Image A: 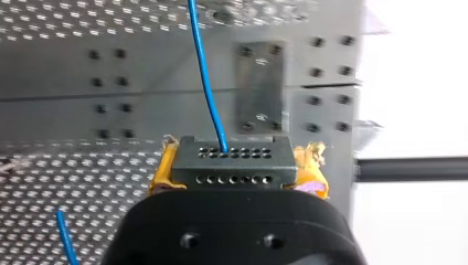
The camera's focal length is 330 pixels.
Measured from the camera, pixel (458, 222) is 41.3 cm away.
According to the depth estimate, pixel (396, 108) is 38.6 cm from the camera.
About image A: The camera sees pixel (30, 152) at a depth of 41.1 cm.
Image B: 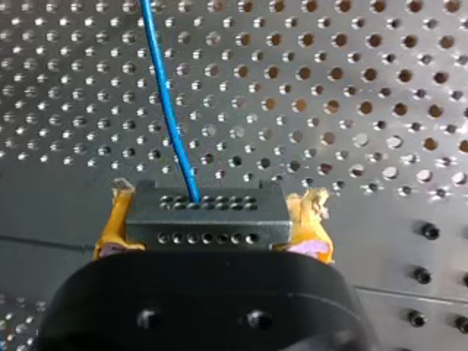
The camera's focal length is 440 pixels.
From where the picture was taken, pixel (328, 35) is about 27.9 cm away.
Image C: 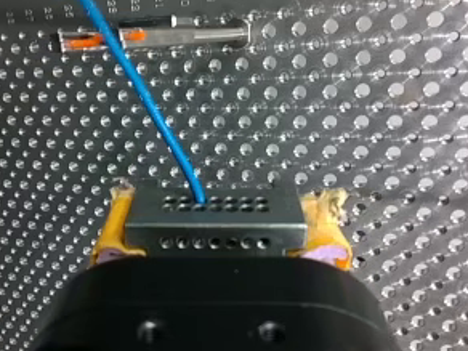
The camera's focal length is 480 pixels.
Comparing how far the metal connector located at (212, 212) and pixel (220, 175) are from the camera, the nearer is the metal connector located at (212, 212).
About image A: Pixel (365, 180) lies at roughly 40.6 cm from the camera.
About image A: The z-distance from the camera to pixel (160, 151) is 39.3 cm.
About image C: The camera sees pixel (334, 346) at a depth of 7.0 cm.
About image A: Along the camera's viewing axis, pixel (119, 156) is 39.9 cm out.
